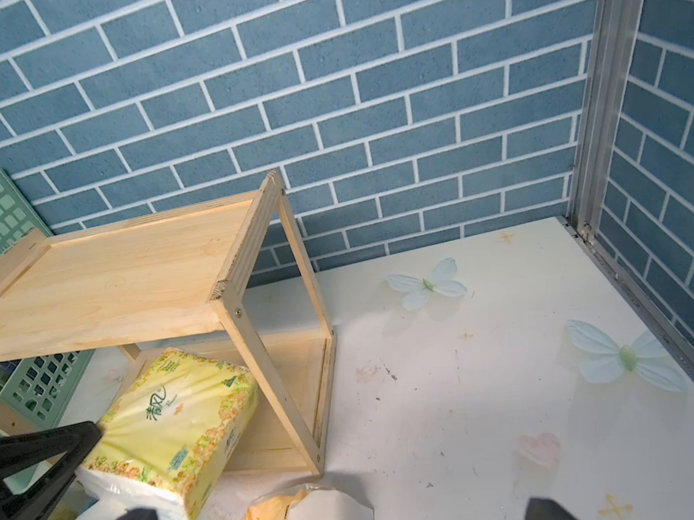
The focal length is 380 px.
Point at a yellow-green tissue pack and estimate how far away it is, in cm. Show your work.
Location: (174, 423)
Endpoints: (114, 402), (225, 462)
Span in the image = √((225 - 114)² + (462 - 402)²) = 126 px
Real span ≈ 10.6 cm
Distance from the camera = focal length · real span / span in the image = 380 · 10.6 / 126 = 32.0 cm
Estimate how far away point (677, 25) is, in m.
0.376
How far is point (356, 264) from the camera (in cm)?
62.9
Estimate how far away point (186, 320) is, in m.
0.261
